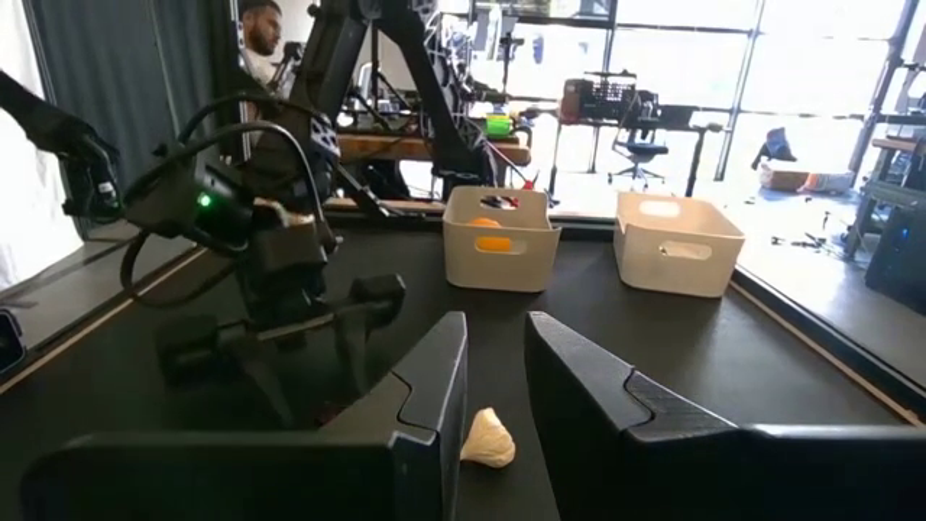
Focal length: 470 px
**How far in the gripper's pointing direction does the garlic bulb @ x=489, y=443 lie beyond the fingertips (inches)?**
About 5.7 in.

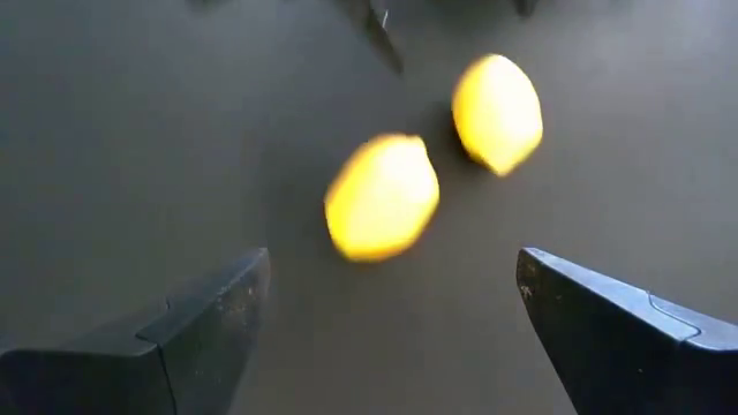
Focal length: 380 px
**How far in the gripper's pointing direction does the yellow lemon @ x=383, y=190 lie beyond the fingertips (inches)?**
About 3.5 in.

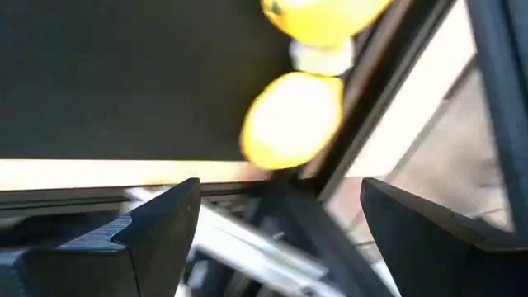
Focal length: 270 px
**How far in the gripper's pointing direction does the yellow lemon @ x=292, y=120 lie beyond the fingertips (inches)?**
About 2.4 in.

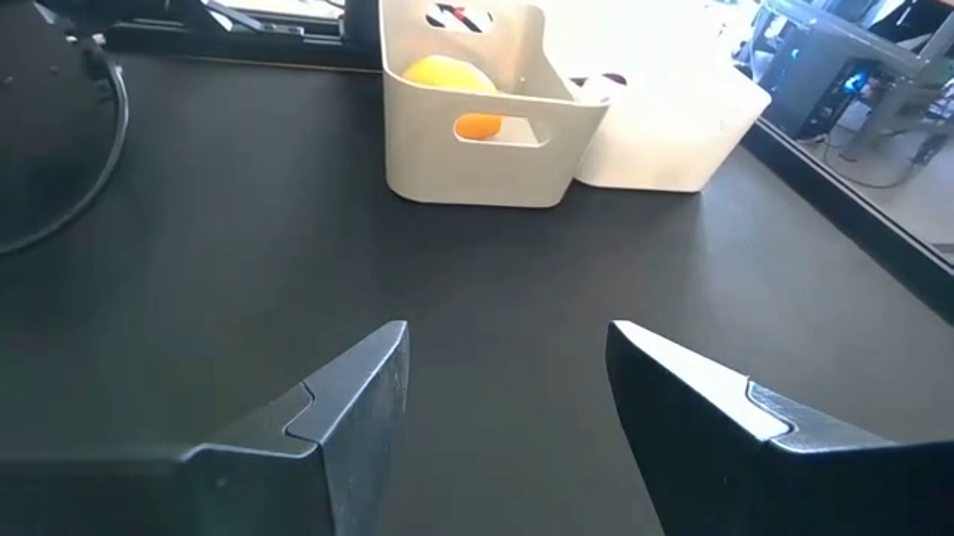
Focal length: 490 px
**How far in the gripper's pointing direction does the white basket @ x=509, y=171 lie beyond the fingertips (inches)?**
About 8.4 in.

